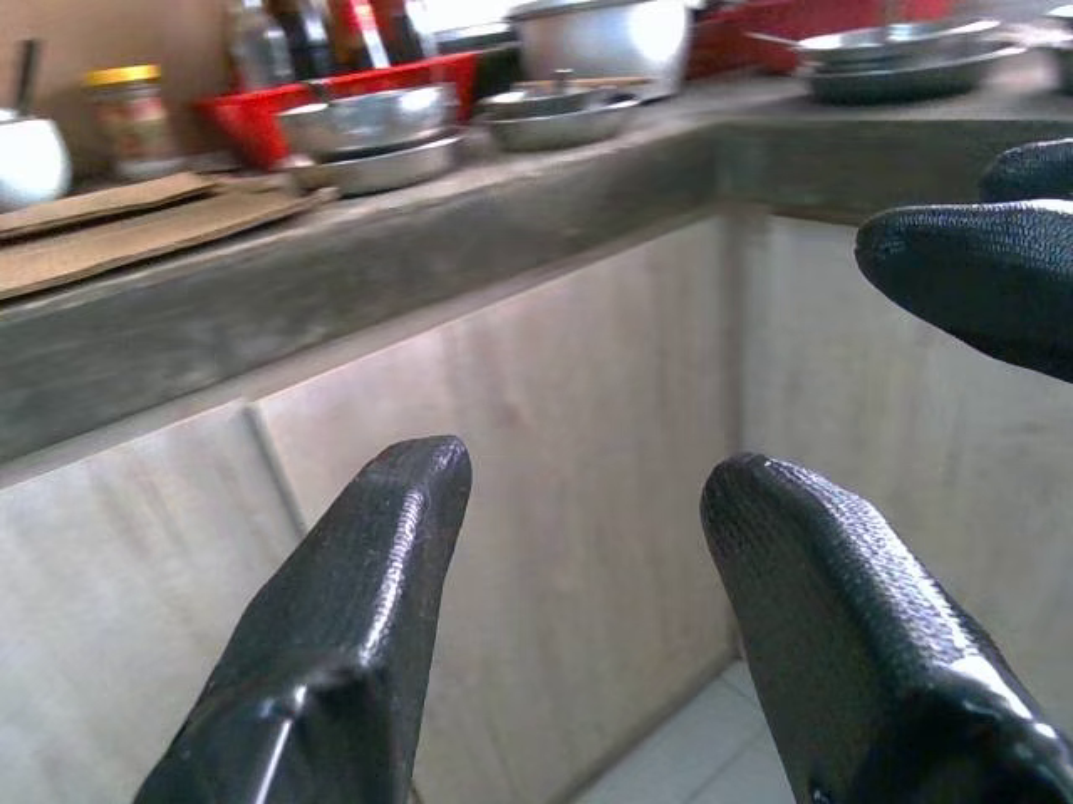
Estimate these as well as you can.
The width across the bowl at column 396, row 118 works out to 4.1 centimeters.
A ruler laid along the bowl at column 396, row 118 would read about 13.9 centimeters.
